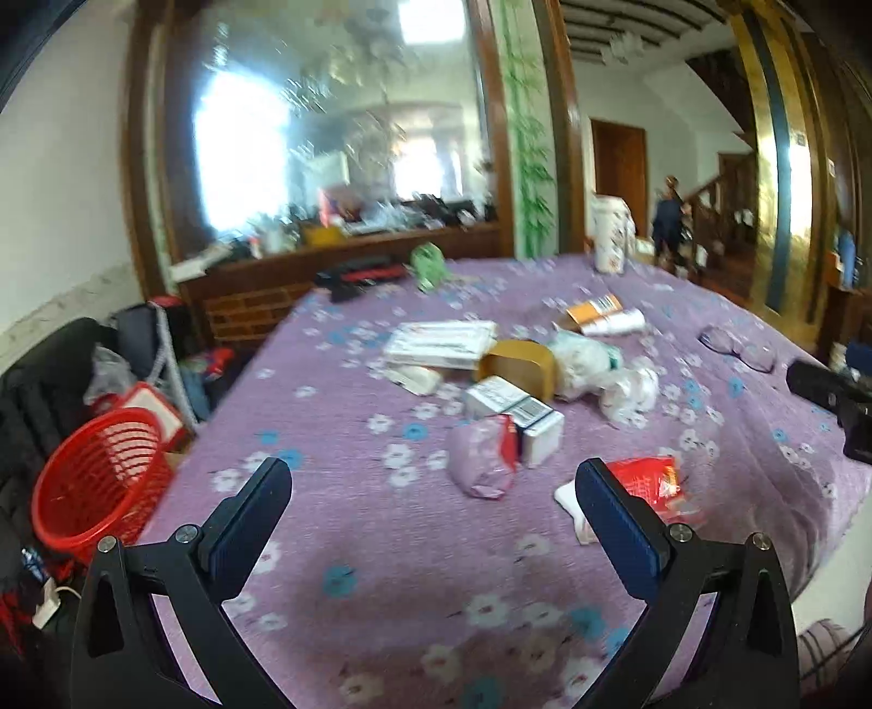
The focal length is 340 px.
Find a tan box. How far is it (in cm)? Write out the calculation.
Pixel: (518, 365)
Edges: (484, 354), (557, 378)
Apparent size = √((557 − 484)² + (378 − 354)²) = 77 px
Physical size ≈ 6.5 cm
Distance = focal length × physical size ÷ apparent size = 340 × 6.5 ÷ 77 = 28.7 cm
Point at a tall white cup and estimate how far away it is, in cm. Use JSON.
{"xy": [608, 234], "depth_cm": 65.9}
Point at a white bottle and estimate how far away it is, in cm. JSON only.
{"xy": [619, 323], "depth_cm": 41.7}
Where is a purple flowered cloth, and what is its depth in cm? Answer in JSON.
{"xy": [415, 573], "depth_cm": 17.0}
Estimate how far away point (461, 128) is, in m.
0.946
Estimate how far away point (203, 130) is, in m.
0.904
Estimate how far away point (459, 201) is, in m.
1.000
